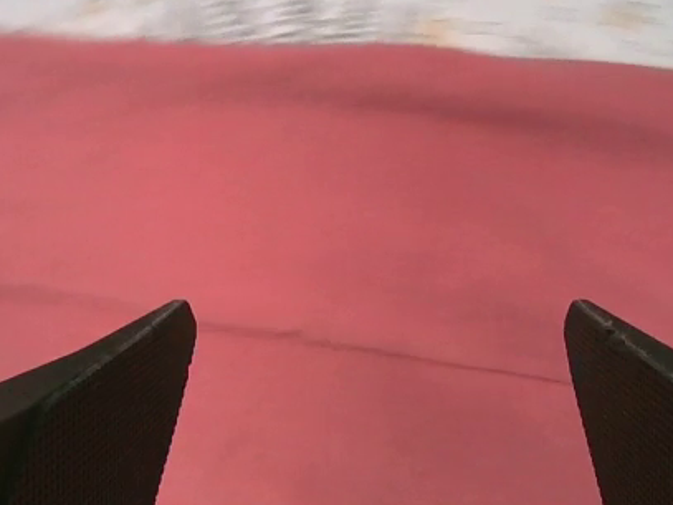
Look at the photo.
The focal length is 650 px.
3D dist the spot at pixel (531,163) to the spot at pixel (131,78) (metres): 0.190
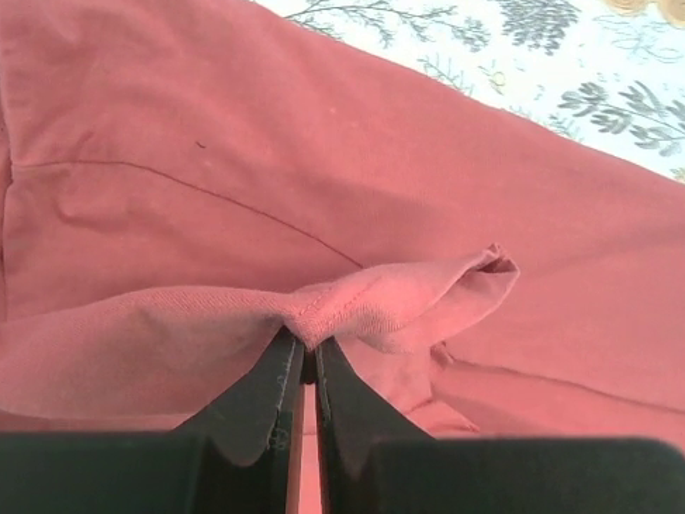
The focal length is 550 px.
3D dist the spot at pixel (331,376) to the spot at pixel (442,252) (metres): 0.191
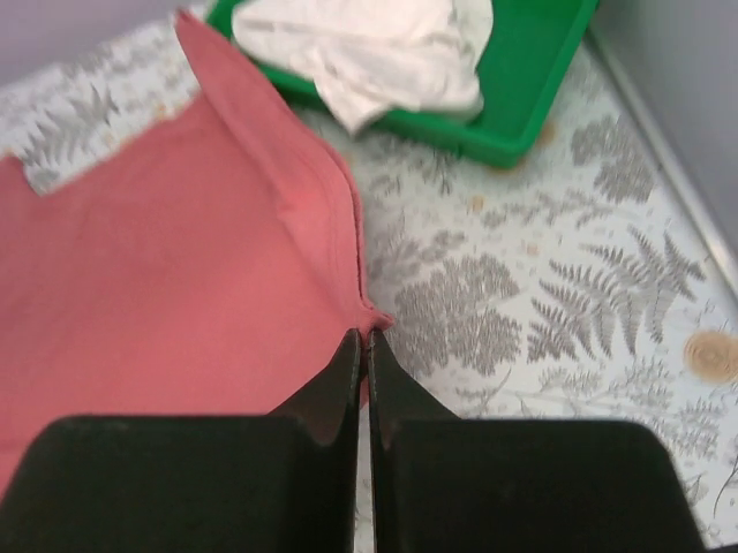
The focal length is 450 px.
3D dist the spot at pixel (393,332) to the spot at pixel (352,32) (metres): 0.311
